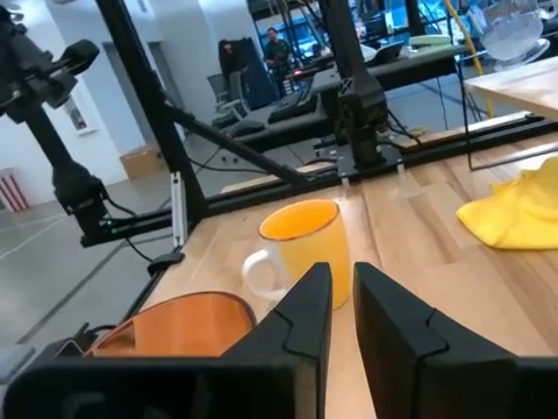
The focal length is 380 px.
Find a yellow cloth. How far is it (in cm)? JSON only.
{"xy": [544, 210], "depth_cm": 43.6}
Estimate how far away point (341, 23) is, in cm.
63.3
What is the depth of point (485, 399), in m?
0.045
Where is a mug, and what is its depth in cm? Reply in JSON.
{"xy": [309, 242], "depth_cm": 35.6}
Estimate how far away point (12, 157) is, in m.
4.502
